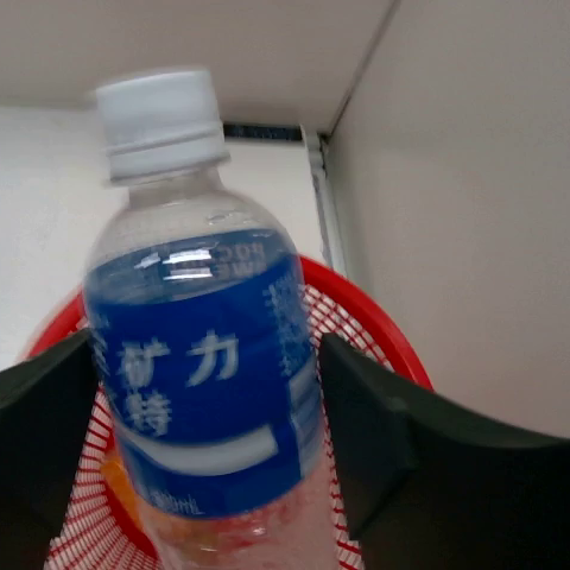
Looking at the gripper, is the bin at pixel 373,318 off to its left or its right? Answer in JSON. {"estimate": "right"}
In this image, how far are the gripper's fingertips from the blue-label bottle at pixel 196,398 in cm? Answer in JSON. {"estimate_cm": 3.5}
Along the line the hand is pointing, how far ahead of the fingertips does the bin at pixel 373,318 lie in cm? Answer in JSON. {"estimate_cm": 9.8}
